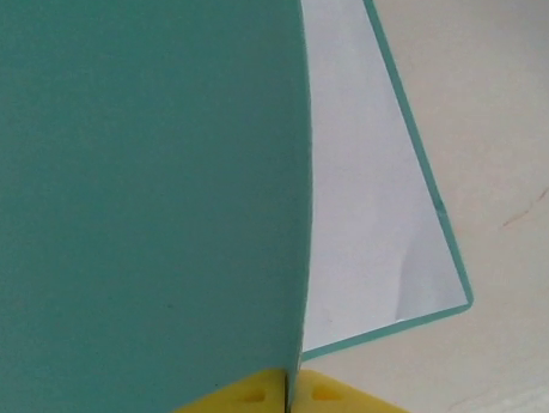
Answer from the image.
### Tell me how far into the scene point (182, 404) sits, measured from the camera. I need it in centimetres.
Point (182, 404) sits about 22.7 cm away.

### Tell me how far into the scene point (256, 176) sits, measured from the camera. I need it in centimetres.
Point (256, 176) sits about 23.1 cm away.

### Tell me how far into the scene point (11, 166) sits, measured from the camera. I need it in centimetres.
Point (11, 166) sits about 23.9 cm away.

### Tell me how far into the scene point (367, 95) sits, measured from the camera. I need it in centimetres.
Point (367, 95) sits about 23.1 cm away.

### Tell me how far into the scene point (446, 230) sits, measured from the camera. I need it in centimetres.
Point (446, 230) sits about 22.3 cm away.

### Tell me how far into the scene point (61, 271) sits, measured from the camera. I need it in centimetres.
Point (61, 271) sits about 23.4 cm away.

